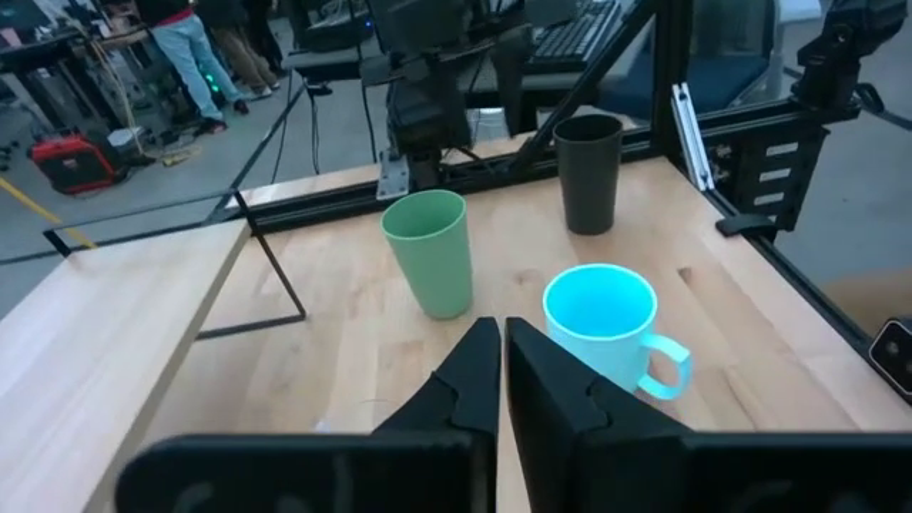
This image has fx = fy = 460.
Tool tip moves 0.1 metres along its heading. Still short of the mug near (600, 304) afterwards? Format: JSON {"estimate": true}
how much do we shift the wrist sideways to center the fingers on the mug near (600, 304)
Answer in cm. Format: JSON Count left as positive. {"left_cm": -11.2}
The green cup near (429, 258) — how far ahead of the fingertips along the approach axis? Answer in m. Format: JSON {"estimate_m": 0.318}
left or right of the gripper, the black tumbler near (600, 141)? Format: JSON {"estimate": "right"}
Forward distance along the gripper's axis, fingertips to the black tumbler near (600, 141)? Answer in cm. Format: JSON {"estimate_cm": 40.9}
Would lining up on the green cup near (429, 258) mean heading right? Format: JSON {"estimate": false}
